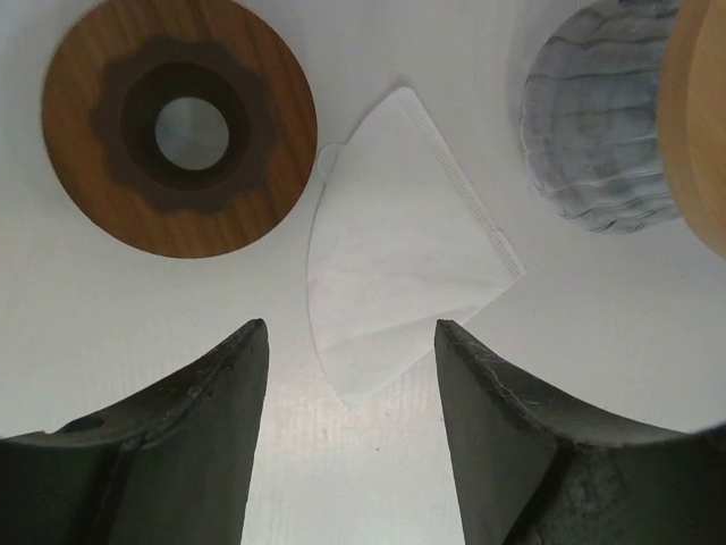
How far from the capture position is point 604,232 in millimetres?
243

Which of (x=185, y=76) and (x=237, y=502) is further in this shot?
(x=185, y=76)

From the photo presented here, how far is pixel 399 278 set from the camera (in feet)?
0.80

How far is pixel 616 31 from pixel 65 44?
212 mm

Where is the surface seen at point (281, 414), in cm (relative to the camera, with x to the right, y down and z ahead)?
(-4.0, 7.1, 24.0)

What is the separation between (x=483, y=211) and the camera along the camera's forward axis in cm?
24.7

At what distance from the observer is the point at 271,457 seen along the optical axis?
0.798 feet

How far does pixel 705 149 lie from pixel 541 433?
12.5 cm

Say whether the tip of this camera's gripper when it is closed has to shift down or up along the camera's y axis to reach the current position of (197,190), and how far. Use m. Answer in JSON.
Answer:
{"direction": "up", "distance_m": 0.050}

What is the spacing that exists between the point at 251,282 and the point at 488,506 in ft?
0.52

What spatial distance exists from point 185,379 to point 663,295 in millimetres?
281

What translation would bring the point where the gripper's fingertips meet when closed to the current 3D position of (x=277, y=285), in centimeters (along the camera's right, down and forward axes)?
(-3.7, -1.2, 7.9)

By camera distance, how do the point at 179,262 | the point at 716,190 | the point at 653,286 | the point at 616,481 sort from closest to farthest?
the point at 616,481 < the point at 716,190 < the point at 179,262 < the point at 653,286

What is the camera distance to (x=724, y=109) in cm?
14.4

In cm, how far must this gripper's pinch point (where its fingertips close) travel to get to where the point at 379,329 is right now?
9.7

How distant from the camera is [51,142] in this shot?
6.80 inches

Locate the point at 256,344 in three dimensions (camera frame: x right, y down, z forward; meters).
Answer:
(-0.028, 0.019, 0.129)

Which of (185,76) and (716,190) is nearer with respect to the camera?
(716,190)

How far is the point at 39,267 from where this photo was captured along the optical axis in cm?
20.2

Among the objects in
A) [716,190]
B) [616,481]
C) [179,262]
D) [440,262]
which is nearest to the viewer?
[616,481]

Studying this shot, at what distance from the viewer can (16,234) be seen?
0.650ft

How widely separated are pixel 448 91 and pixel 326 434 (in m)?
0.18

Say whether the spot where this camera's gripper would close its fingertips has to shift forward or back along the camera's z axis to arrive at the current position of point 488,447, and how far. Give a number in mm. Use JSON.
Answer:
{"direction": "back", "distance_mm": 59}

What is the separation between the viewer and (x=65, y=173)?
0.18 meters

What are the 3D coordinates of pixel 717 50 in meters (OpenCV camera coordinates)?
(0.102, -0.064, 0.140)

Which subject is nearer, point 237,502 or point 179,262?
point 237,502

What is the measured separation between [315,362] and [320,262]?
0.05 metres
